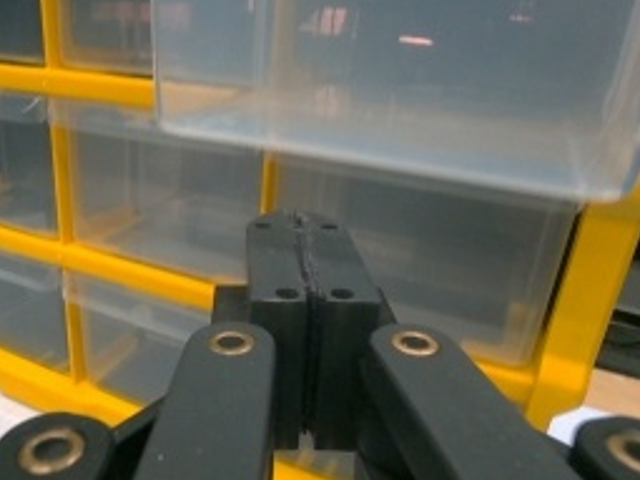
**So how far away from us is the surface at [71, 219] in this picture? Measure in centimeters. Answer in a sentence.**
In camera coordinates, the surface at [71, 219] has a depth of 28.7 centimetres.

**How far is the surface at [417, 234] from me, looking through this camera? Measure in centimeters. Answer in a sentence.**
From the lens, the surface at [417, 234] is about 22.6 centimetres away.

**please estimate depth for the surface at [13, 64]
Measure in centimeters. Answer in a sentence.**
The camera depth at the surface at [13, 64] is 27.3 centimetres.

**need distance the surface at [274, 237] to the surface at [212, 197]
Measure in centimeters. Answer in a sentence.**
distance from the surface at [274, 237] to the surface at [212, 197] is roughly 15.2 centimetres

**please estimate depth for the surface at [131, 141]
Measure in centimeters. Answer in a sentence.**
In this image, the depth of the surface at [131, 141] is roughly 25.7 centimetres.

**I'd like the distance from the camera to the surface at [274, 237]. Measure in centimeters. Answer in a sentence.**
The range from the camera to the surface at [274, 237] is 10.8 centimetres.

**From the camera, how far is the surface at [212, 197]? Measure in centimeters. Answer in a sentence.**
The surface at [212, 197] sits 25.2 centimetres from the camera.

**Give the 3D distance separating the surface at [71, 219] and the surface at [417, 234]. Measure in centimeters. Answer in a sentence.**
The surface at [71, 219] and the surface at [417, 234] sit about 18.6 centimetres from each other.

